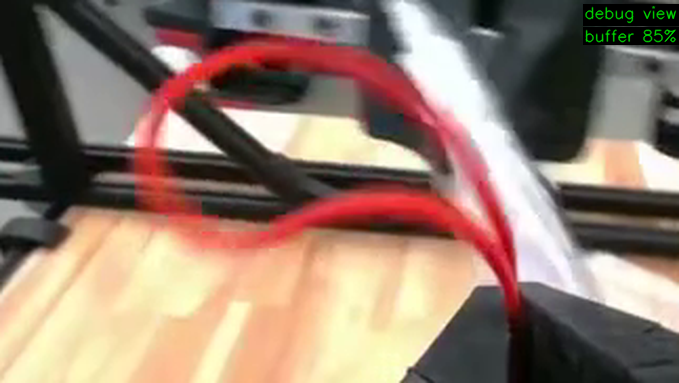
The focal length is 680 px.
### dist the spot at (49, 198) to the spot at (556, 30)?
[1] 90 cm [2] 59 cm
[2] 59 cm

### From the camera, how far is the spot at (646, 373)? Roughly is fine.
6 cm

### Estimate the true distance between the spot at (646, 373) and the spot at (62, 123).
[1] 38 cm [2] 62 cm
[2] 62 cm

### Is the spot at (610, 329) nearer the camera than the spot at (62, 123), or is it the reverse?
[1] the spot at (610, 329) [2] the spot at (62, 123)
[1] the spot at (610, 329)

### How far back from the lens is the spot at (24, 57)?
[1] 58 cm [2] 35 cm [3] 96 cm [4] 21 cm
[1] 58 cm

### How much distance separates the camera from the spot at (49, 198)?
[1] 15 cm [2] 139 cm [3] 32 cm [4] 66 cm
[4] 66 cm

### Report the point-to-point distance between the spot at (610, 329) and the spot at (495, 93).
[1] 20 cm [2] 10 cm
[2] 10 cm

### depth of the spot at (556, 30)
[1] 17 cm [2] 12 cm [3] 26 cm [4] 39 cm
[1] 17 cm

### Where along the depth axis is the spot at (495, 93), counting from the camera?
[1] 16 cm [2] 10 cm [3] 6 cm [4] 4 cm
[1] 16 cm

